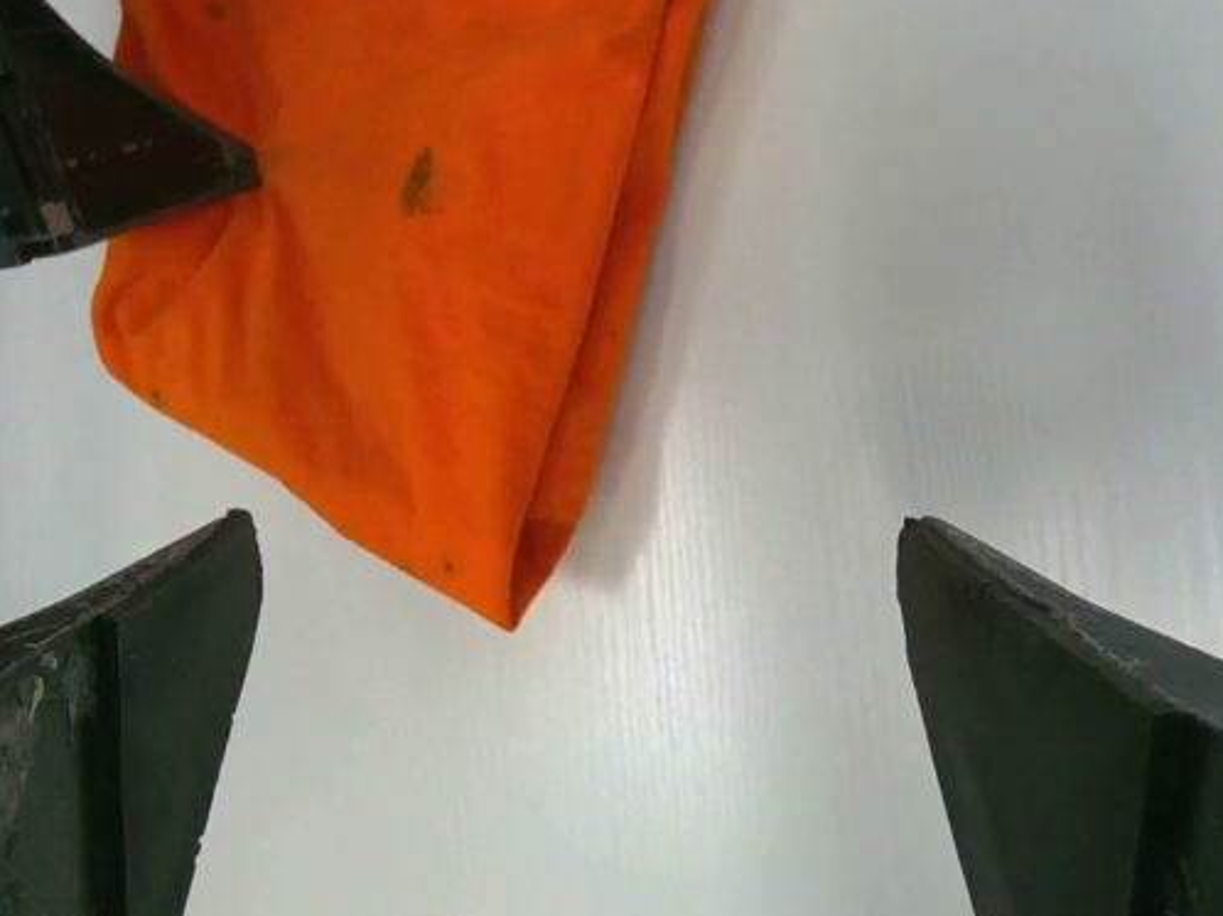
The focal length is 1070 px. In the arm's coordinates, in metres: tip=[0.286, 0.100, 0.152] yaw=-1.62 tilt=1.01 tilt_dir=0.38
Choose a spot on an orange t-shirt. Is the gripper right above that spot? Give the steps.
Orange t-shirt: pixel (399, 212)
Spot straight below the gripper: (893, 477)
Error right in the picture ≈ -0.138 m
Error up in the picture ≈ 0.074 m
Picture right, in the arm's axes = (cos(yaw), sin(yaw)) = (cos(-1.62), sin(-1.62)) = (-0.049, -0.999)
Picture up, in the arm's axes = (-sin(yaw), cos(yaw)) = (0.999, -0.049)
Move = error right × picture right + error up × picture up = -0.138 × (-0.049, -0.999) + 0.074 × (0.999, -0.049) = (0.081, 0.134) m
Goal = tip + move = (0.286, 0.100) + (0.081, 0.134) = (0.367, 0.234) m
Distance to move = √(0.081² + 0.134²) = 0.157 m
Lined up (within 0.02 m)? 0.157 ≥ 0.02, so no
